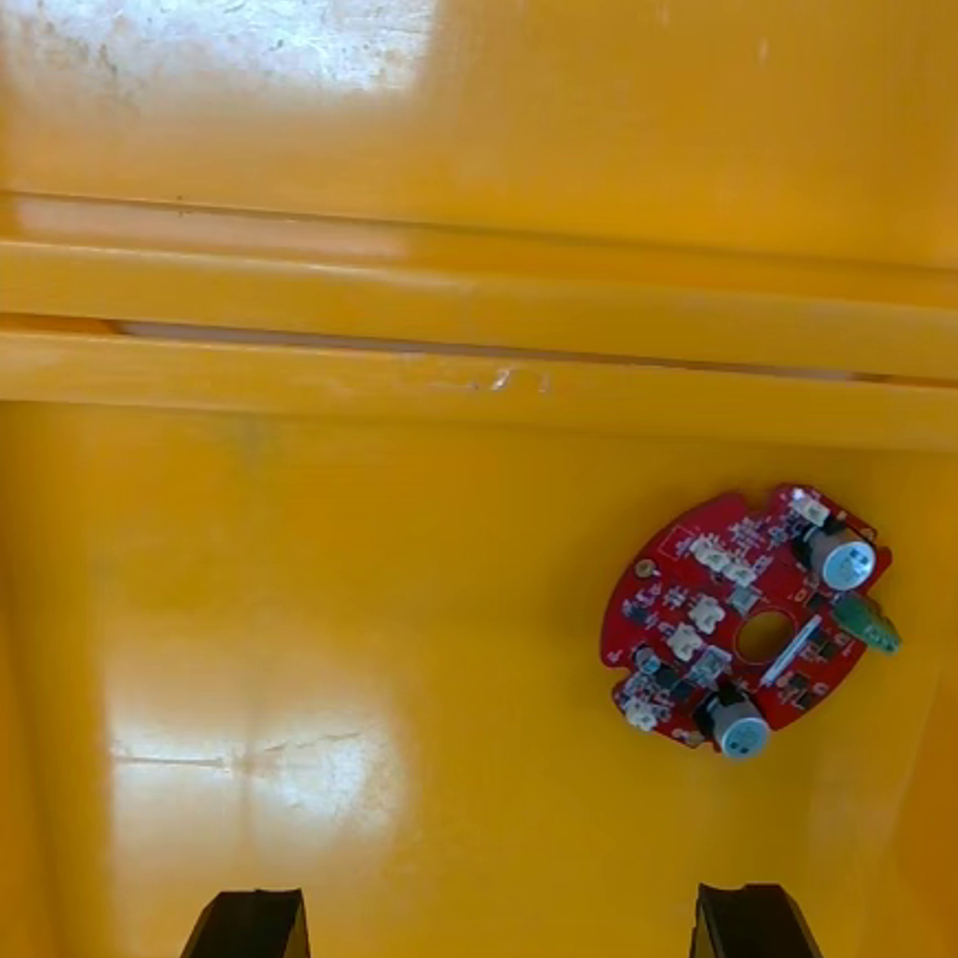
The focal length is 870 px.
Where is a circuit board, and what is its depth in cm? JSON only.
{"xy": [681, 619], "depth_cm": 26.0}
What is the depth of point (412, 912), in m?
0.313
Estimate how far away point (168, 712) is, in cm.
28.0
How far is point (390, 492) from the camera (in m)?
0.257
